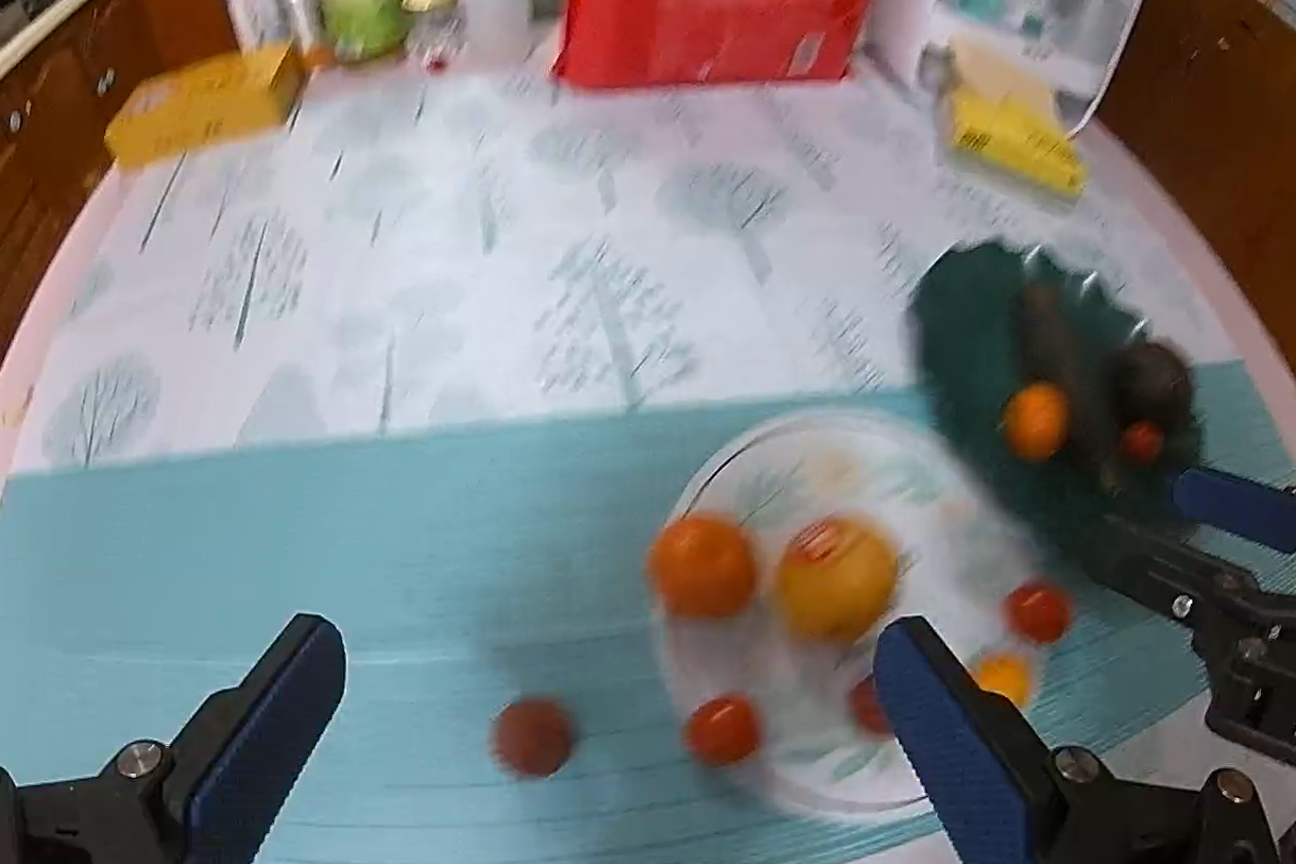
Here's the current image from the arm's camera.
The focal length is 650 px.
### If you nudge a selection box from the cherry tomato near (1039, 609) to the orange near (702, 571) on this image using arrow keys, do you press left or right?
left

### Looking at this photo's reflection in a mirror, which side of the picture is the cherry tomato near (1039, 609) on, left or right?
left

